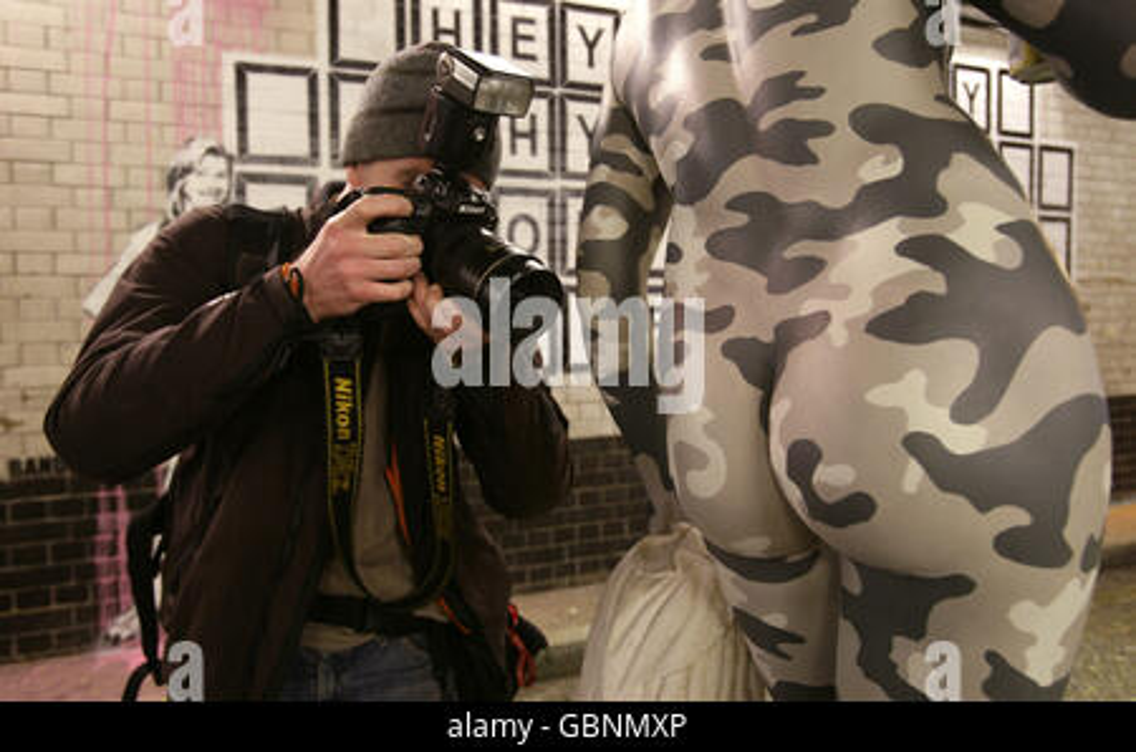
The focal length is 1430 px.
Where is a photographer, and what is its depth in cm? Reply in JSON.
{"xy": [278, 437], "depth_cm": 171.0}
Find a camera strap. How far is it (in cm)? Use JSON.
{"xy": [352, 463], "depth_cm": 169.8}
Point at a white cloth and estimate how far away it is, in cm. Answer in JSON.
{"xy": [667, 629], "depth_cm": 154.8}
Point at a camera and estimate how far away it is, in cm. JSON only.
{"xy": [460, 200], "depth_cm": 165.6}
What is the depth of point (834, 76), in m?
1.453
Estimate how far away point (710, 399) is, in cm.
150.1
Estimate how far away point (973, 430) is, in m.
1.345
